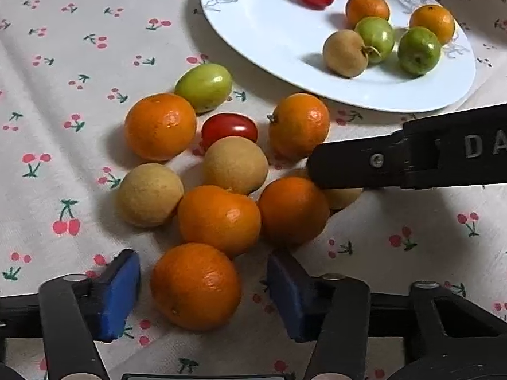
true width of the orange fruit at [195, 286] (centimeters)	3
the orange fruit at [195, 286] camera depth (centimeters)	14
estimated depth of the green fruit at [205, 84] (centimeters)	22
